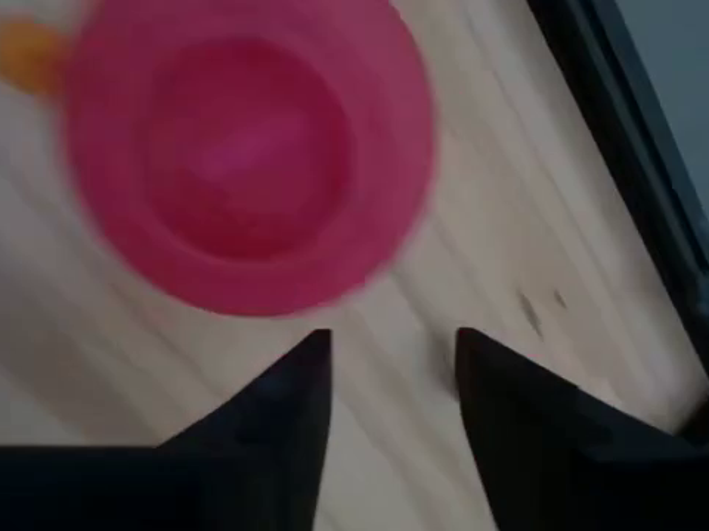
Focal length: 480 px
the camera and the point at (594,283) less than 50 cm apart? yep
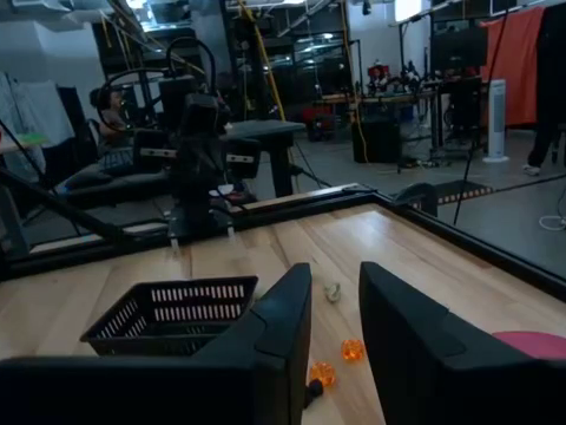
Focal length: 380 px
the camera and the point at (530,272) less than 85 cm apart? yep
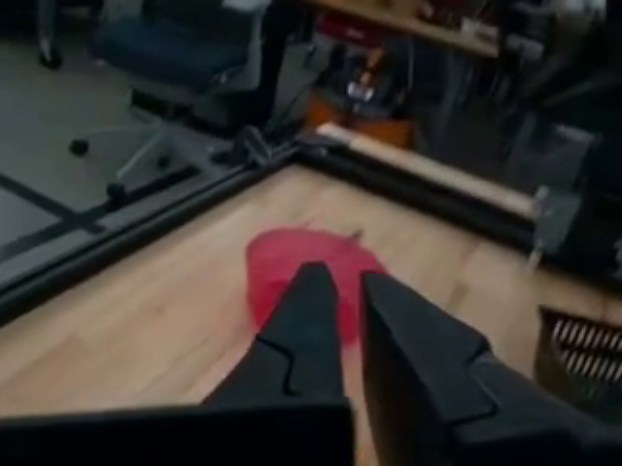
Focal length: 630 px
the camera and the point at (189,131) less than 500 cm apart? yep
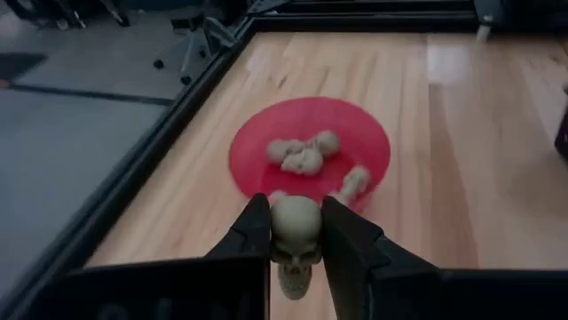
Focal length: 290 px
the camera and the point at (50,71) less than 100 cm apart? nope
